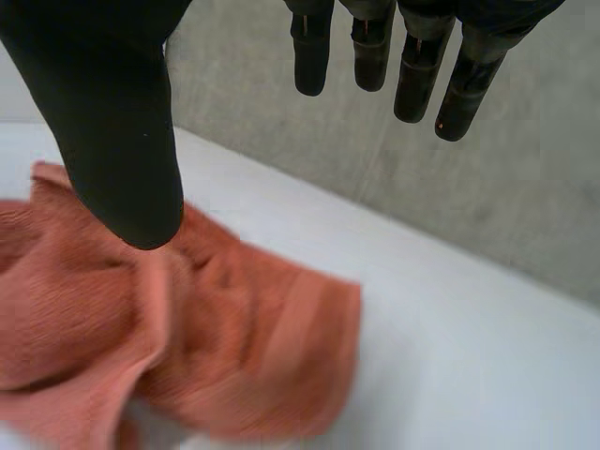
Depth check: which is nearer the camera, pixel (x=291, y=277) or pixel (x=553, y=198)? pixel (x=291, y=277)
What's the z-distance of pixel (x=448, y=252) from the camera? 612 mm
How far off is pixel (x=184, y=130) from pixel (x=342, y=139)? 422 mm
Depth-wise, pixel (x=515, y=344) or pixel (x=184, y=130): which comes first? pixel (x=515, y=344)
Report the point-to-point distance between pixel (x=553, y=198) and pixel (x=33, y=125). 902 mm
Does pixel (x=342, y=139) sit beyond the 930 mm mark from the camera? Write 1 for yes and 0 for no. 0
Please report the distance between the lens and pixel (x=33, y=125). 684 mm
